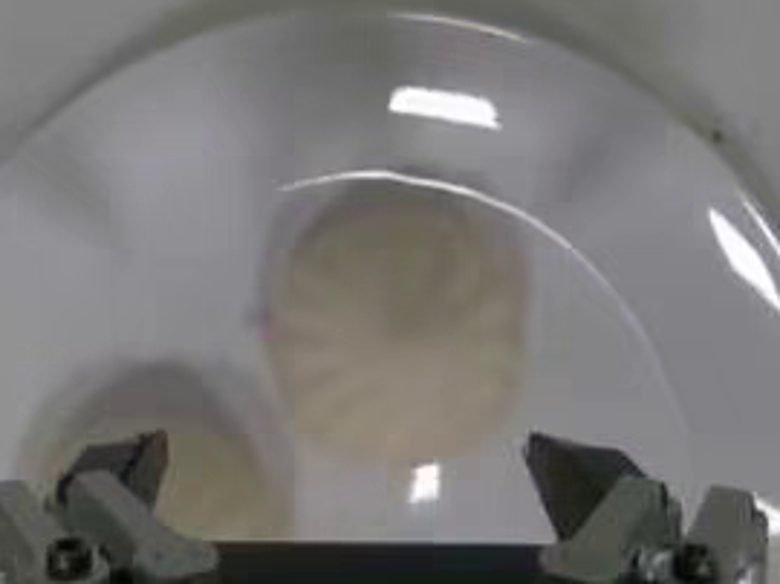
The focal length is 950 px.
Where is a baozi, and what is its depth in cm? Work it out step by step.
Position in the image: (388, 313)
Edges: (384, 459), (406, 180)
Apparent size = √((406 - 384)² + (459 - 180)²) = 280 px
True size ≈ 9.1 cm
Distance = focal length · true size / apparent size = 950 · 9.1 / 280 = 30.9 cm
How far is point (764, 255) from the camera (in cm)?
30.6
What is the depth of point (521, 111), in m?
0.302
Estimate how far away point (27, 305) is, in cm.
29.0
